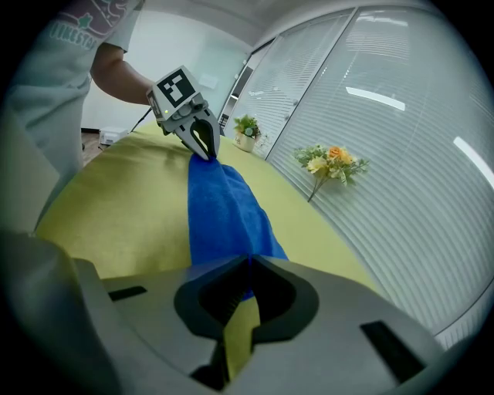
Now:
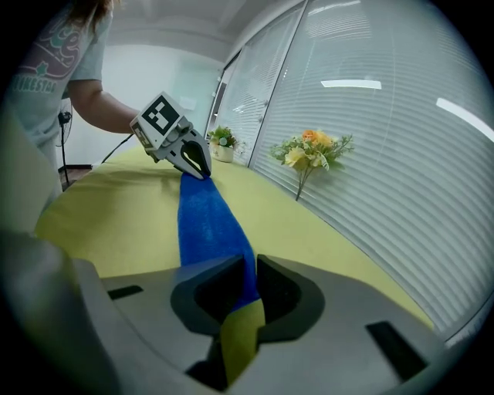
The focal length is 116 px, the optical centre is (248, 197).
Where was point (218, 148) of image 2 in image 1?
[241, 136]
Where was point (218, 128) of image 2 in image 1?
[244, 117]
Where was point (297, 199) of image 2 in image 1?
[309, 201]
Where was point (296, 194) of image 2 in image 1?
[308, 196]
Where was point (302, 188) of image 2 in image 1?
[316, 193]
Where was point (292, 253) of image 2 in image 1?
[308, 246]
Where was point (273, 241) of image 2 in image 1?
[296, 235]
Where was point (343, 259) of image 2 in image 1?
[340, 258]
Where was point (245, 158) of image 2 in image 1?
[263, 151]
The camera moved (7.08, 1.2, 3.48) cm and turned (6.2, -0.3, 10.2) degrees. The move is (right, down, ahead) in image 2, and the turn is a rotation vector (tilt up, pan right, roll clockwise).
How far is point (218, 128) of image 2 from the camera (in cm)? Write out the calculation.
Match in image 1: (244, 117)
Lens distortion: too large to triangulate
Depth ≈ 53.9 cm
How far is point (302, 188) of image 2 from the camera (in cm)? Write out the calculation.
Match in image 1: (316, 193)
Lens distortion: too large to triangulate
Depth ≈ 39.0 cm
